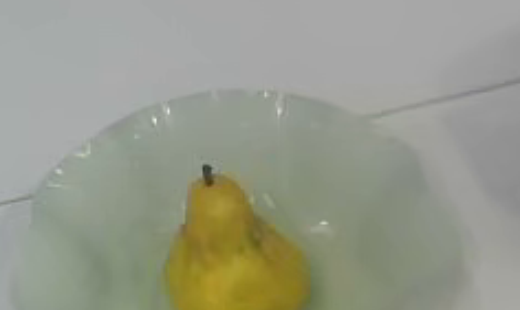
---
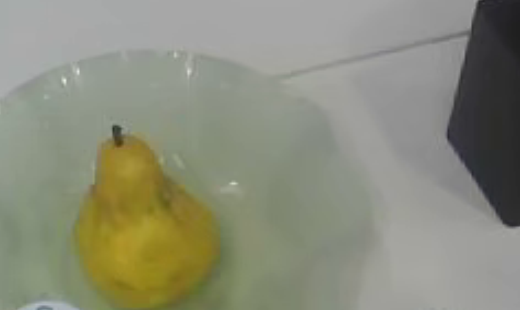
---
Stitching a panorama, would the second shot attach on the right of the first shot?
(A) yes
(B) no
A
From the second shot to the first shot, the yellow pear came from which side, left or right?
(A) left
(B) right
A
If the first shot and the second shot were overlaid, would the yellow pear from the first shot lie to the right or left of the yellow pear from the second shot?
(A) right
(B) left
A
